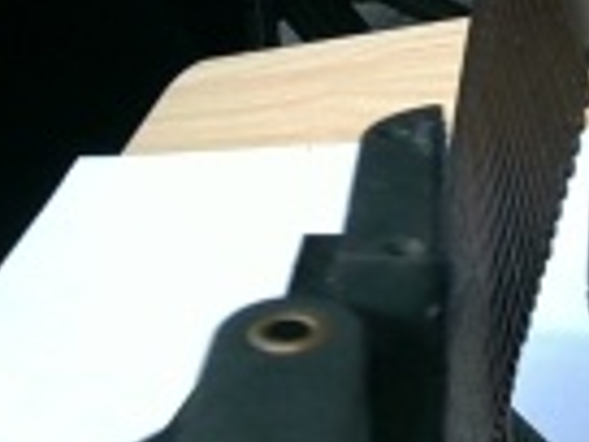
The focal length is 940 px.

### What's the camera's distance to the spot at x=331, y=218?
The depth is 39.7 cm.

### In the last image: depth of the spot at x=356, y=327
Approximately 7.4 cm.

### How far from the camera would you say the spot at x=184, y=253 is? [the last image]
Close to 44.9 cm.

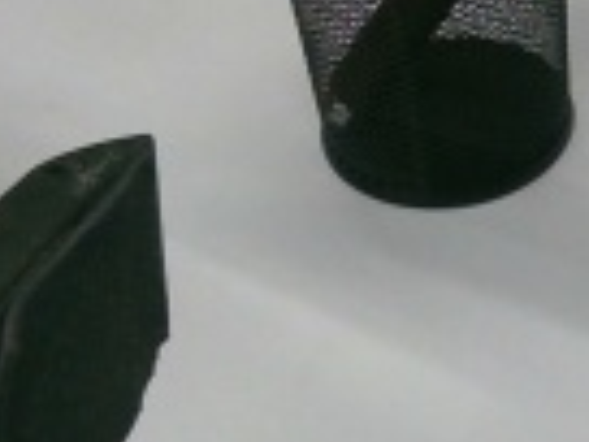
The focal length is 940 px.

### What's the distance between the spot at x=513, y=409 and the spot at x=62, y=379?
~17.0 cm

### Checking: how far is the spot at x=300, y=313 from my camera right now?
Depth: 26.4 cm.

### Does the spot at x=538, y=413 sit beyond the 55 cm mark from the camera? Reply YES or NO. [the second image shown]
NO.

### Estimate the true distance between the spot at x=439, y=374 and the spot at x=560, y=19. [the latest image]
Roughly 10.5 cm.

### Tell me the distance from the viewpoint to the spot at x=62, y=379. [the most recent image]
Roughly 7.7 cm.

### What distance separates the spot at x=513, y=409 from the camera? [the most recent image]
22.8 cm or so.

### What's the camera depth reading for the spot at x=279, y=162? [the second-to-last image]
That's 44.9 cm.

